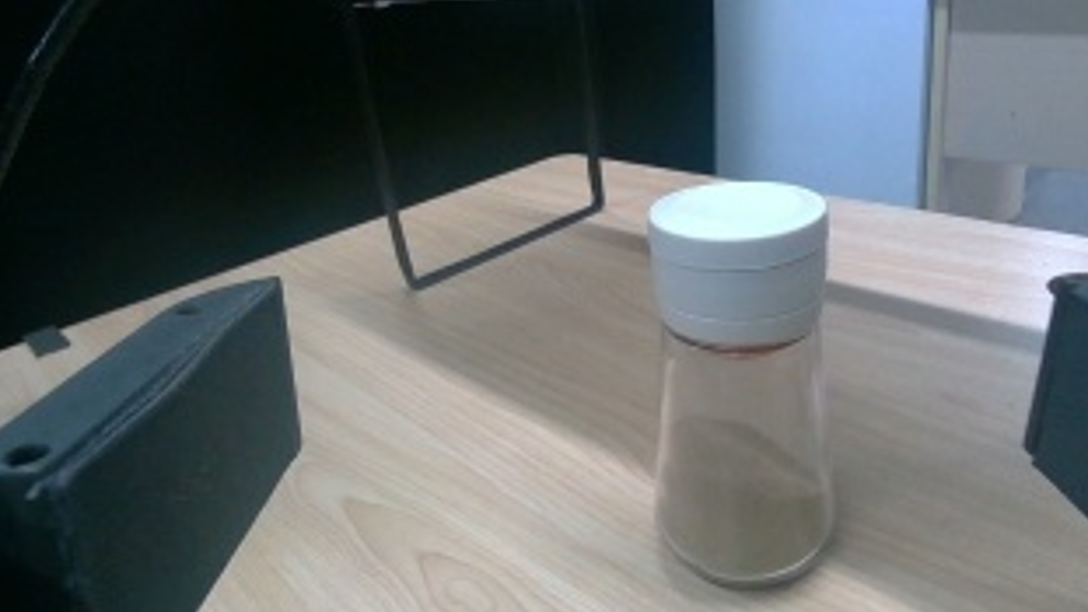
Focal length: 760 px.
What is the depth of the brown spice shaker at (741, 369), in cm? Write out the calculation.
Actual size ≈ 16.6 cm
Endpoints: (737, 182), (746, 584)
Size in the image = √((746 − 737)² + (584 − 182)²) = 402 px
Depth = focal length × actual size ÷ size in the image = 760 × 16.6 ÷ 402 = 31.4 cm
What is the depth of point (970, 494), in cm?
35.8
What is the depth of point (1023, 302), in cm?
52.8
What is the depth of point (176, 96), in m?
1.283
